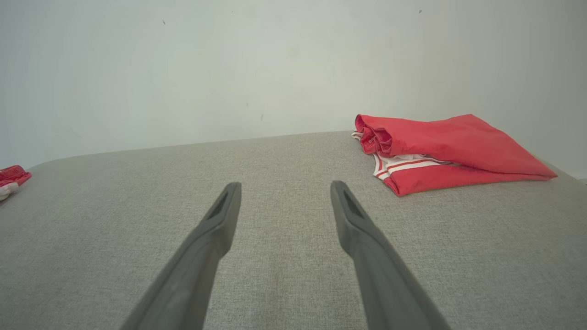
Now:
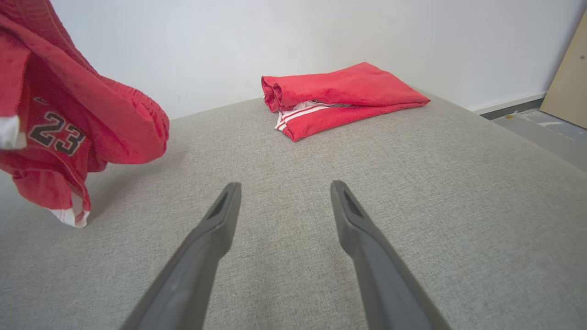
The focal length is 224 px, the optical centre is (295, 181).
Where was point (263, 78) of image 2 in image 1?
[360, 116]
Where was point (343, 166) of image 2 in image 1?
[463, 242]
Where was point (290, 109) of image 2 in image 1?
[392, 157]
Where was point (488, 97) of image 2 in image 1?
out of view
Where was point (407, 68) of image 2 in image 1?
[504, 121]
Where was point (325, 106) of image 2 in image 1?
[435, 162]
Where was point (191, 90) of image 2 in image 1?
[275, 112]
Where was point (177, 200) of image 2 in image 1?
[273, 237]
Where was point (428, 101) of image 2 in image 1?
[554, 176]
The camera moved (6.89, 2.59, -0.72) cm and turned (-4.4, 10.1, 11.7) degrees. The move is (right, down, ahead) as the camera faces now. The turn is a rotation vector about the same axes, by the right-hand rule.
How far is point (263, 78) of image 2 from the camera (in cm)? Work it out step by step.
In image 1: (360, 116)
Lens distortion: small
Without the rotation = (360, 116) rotated by (4.4, -10.1, -11.7) degrees = (304, 91)
Parallax in x = 304 − 263 = 41 px
Pixels from centre = 304 − 295 = 9 px
Depth = (focal length × move right − pixels from centre × move ahead) ÷ parallax = (224 × 6.89 − 9 × (-0.72)) ÷ 41 = (1543.36 − (-6.48)) ÷ 41 = 1549.84 ÷ 41 = 37.8 cm
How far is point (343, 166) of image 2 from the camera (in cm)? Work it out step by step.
In image 1: (463, 242)
Lens distortion: small
Without the rotation = (463, 242) rotated by (4.4, -10.1, -11.7) degrees = (413, 191)
Parallax in x = 413 − 343 = 70 px
Pixels from centre = 413 − 295 = 118 px
Depth = (focal length × move right − pixels from centre × move ahead) ÷ parallax = (224 × 6.89 − 118 × (-0.72)) ÷ 70 = (1543.36 − (-84.96)) ÷ 70 = 1628.32 ÷ 70 = 23.3 cm
